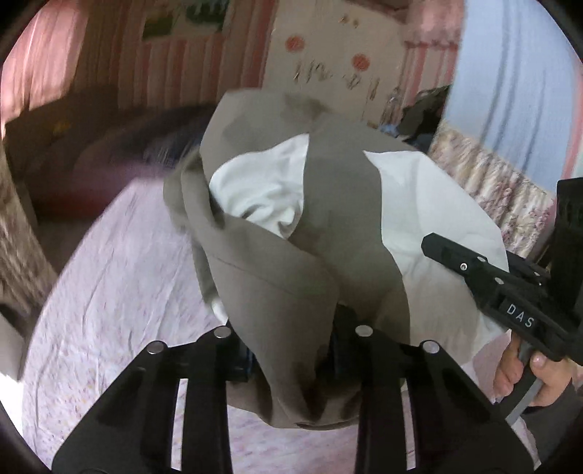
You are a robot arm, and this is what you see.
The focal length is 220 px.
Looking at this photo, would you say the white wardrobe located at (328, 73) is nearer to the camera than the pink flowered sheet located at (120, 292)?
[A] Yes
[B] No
B

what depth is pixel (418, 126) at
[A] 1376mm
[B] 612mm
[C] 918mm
A

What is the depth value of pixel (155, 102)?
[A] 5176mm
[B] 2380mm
B

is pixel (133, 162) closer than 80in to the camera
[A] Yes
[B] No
A

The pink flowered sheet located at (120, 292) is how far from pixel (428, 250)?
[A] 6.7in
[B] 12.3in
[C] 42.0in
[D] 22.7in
B

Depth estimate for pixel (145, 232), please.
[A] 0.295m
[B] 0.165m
A

